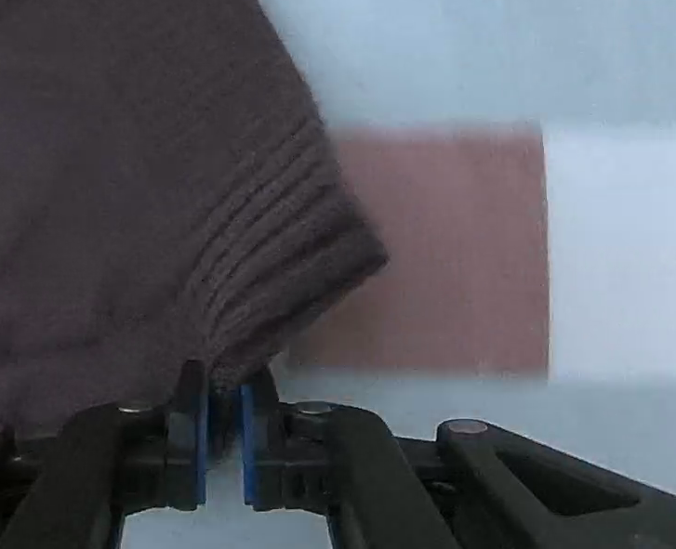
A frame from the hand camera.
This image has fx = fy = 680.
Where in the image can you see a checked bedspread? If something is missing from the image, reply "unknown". <653, 24>
